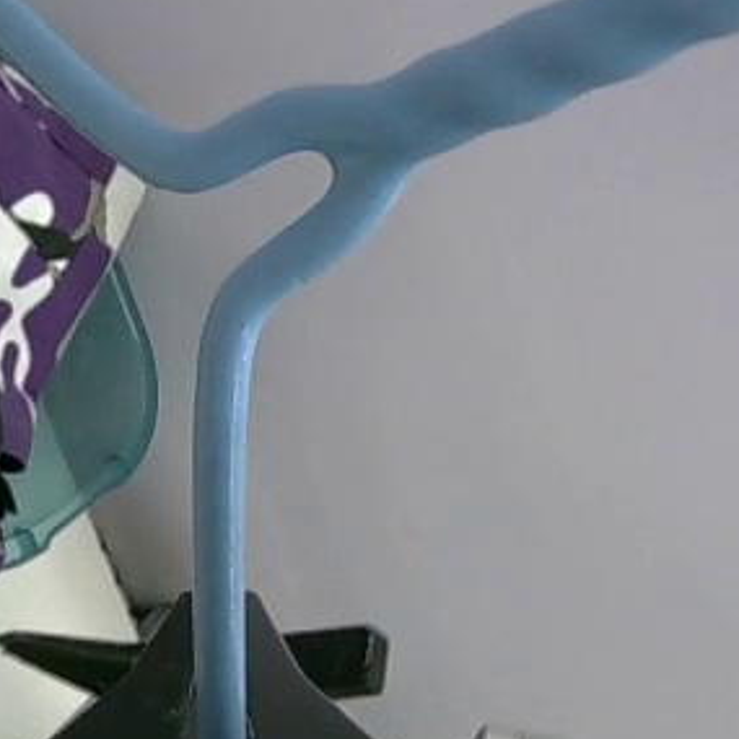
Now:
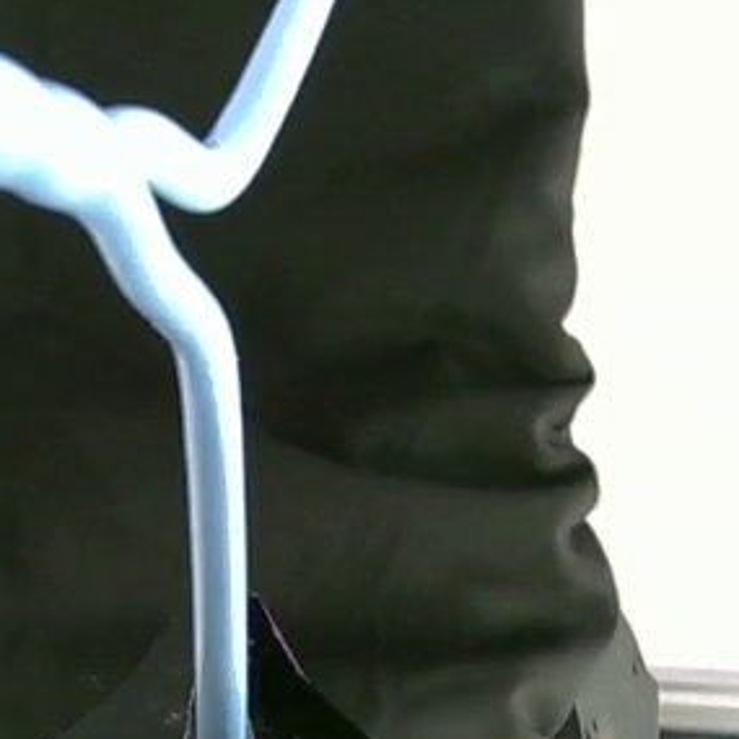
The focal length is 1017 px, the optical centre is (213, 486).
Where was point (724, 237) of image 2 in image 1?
out of view
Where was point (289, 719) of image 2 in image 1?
on the gripper
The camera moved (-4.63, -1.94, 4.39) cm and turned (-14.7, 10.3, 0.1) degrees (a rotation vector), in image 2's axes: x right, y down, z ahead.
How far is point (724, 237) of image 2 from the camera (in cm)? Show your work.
Match in image 1: out of view, so can't triangulate
Depth ≈ 53.0 cm
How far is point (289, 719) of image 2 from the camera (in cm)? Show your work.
Match in image 1: it moves with the camera, so can't triangulate
Depth ≈ 9.6 cm
